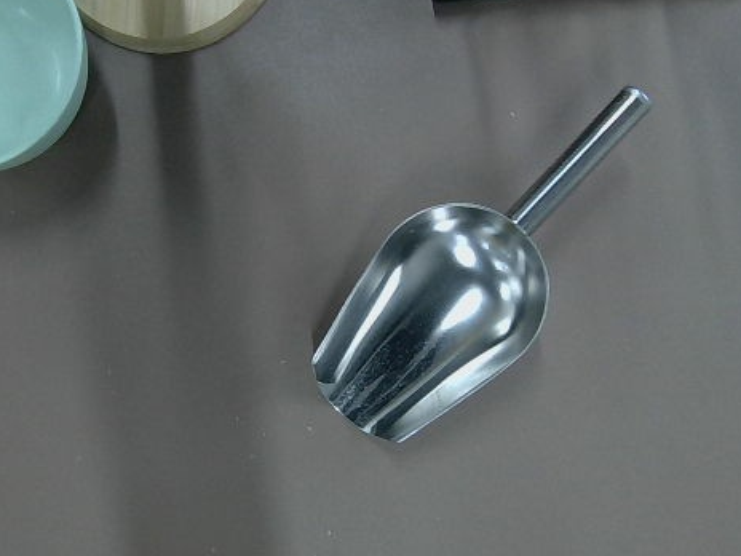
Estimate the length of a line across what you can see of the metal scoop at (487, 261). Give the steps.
Actual size ≈ 23.5 cm
Endpoints: (339, 411), (649, 100)
Size in pixels = √((649 − 339)² + (411 − 100)²) = 439 px
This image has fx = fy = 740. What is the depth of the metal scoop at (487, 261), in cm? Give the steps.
Distance = focal length × actual size / size in pixels = 740 × 23.5 / 439 = 39.6 cm
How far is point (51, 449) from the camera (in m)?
0.440
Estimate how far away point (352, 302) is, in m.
0.410
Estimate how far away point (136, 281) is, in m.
0.443
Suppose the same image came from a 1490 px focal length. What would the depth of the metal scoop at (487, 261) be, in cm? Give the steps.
Distance = focal length × actual size / size in pixels = 1490 × 23.5 / 439 = 79.8 cm
